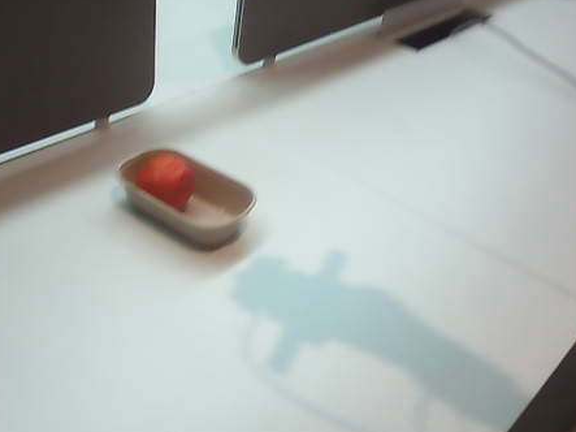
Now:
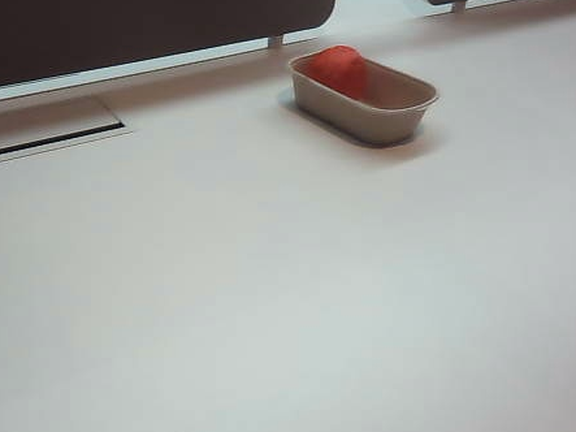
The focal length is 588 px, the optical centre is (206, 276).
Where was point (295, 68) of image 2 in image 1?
[124, 174]
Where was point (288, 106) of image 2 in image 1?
[122, 205]
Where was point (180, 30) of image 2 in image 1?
[2, 134]
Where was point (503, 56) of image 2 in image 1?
[310, 121]
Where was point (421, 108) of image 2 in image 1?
[244, 215]
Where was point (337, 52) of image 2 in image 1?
[161, 158]
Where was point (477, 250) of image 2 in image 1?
[301, 364]
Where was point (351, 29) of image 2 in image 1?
[173, 96]
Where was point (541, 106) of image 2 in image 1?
[344, 181]
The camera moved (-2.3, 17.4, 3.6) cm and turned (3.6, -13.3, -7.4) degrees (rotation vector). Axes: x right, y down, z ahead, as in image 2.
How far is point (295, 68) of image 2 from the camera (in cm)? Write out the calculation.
Same point in image 1: (124, 174)
Lens distortion: small
Without the rotation = (124, 174) rotated by (-3.6, 13.3, 7.4) degrees = (272, 211)
Shift in y = 211 - 68 = 143 px
Pixels from centre = 211 - 276 = -65 px
Depth = (focal length * move down - pixels from centre * move ahead) / shift = (588 * 17.4 - (-65) * 3.6) / 143 = (10231.2 - (-234)) / 143 = 10465.2 / 143 = 73.2 cm
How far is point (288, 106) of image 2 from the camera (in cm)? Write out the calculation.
Same point in image 1: (122, 205)
Lens distortion: small
Without the rotation = (122, 205) rotated by (-3.6, 13.3, 7.4) degrees = (266, 241)
Shift in y = 241 - 106 = 135 px
Pixels from centre = 241 - 276 = -35 px
Depth = (focal length * move down - pixels from centre * move ahead) / shift = (588 * 17.4 - (-35) * 3.6) / 135 = (10231.2 - (-126)) / 135 = 10357.2 / 135 = 76.7 cm
